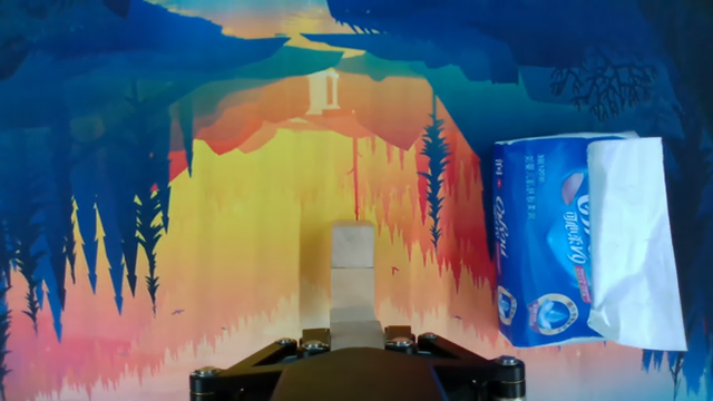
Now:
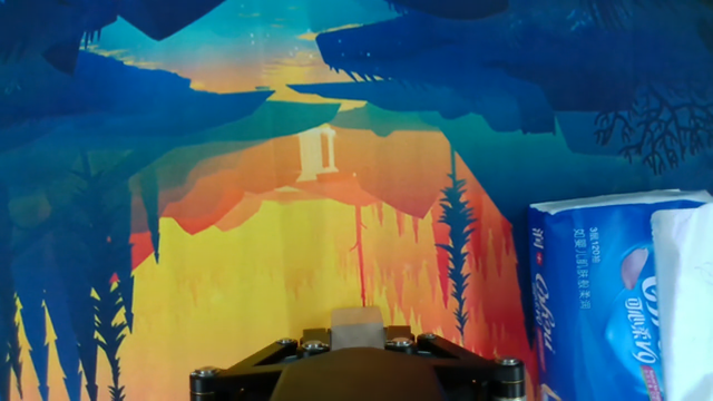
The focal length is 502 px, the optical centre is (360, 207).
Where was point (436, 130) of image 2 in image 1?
[421, 77]
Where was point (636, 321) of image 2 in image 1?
[572, 230]
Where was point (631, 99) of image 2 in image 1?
[581, 58]
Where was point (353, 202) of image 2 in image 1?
[351, 134]
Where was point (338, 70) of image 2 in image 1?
[342, 23]
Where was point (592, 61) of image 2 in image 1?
[550, 26]
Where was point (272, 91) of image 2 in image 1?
[288, 38]
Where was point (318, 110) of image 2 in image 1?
[325, 56]
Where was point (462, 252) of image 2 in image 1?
[439, 179]
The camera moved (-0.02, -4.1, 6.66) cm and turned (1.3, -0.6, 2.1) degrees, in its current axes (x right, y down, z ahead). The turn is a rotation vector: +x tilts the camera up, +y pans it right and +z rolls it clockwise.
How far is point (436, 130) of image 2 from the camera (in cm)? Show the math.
In image 1: (421, 77)
Lens distortion: small
With the camera's turn undone = (421, 77) rotated by (-1.3, 0.6, -2.1) degrees = (421, 87)
Shift in y = 87 - 130 = -43 px
Pixels from centre = 87 - 207 = -120 px
Depth = (focal length × move down - pixels from centre × move ahead) / shift = (502 × (-4.1) - (-120) × 6.66) / (-43) = (-2058.2 - (-799.2)) / (-43) = -1259 / (-43) = 29.3 cm
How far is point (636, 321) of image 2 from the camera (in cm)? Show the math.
In image 1: (572, 230)
Lens distortion: small
With the camera's turn undone = (572, 230) rotated by (-1.3, 0.6, -2.1) degrees = (579, 234)
Shift in y = 234 - 321 = -87 px
Pixels from centre = 234 - 207 = 27 px
Depth = (focal length × move down - pixels from centre × move ahead) / shift = (502 × (-4.1) - 27 × 6.66) / (-87) = (-2058.2 - 179.82) / (-87) = -2238.02 / (-87) = 25.7 cm
